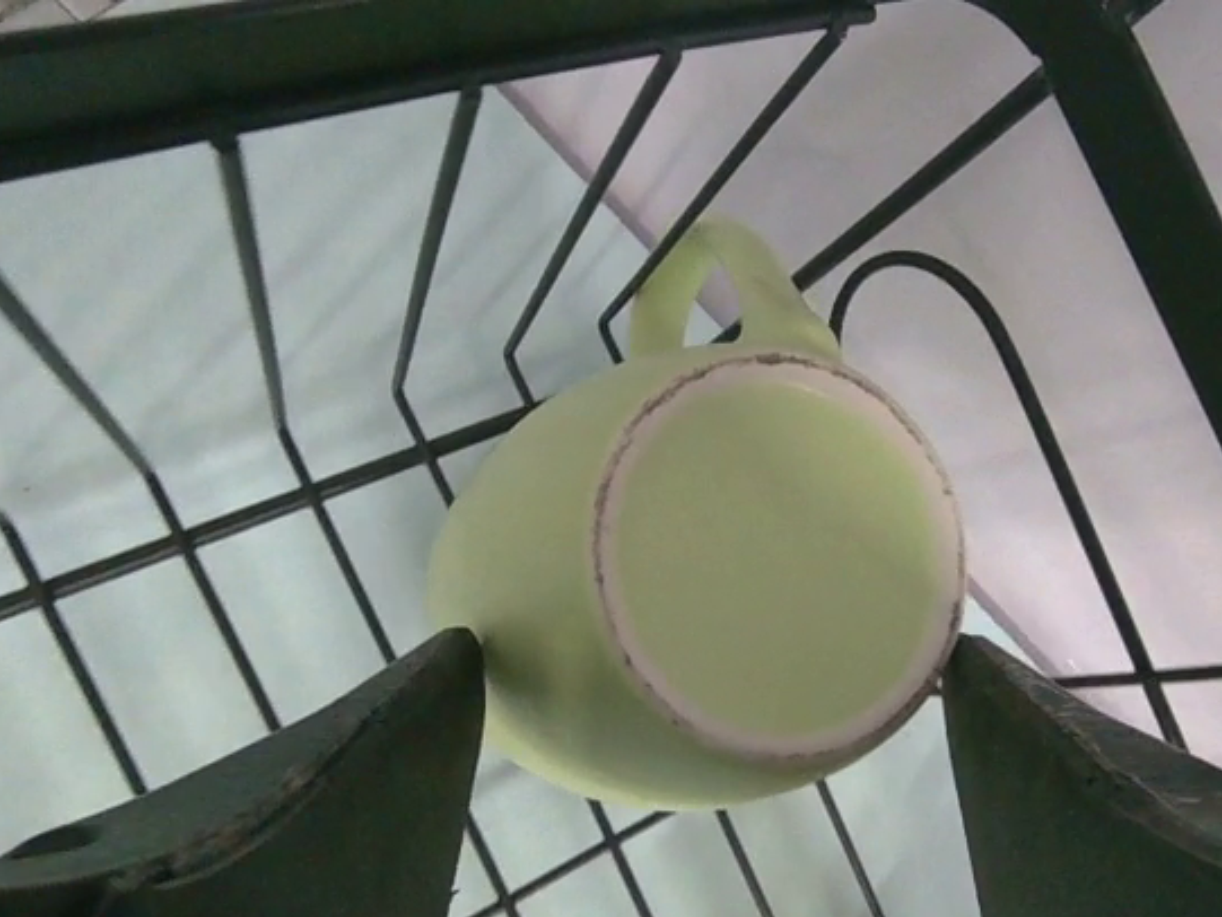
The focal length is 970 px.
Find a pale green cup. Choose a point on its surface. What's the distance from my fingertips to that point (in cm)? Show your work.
Where the fingertips would meet: at (715, 662), depth ≈ 14.9 cm
Pale green cup: at (696, 565), depth ≈ 11.4 cm
Forward = object depth - fingertip depth = 11.4 - 14.9 = -3.5 cm
Right of the fingertips ≈ -0.2 cm
Down from the fingertips ≈ -1.5 cm
Distance = sqrt(forward^2 + right^2 + down^2) = sqrt((-3.5)^2 + (-0.2)^2 + (-1.5)^2) = 3.8 cm
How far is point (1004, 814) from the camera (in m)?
0.118
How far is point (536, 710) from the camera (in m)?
0.130
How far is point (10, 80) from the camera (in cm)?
7.9
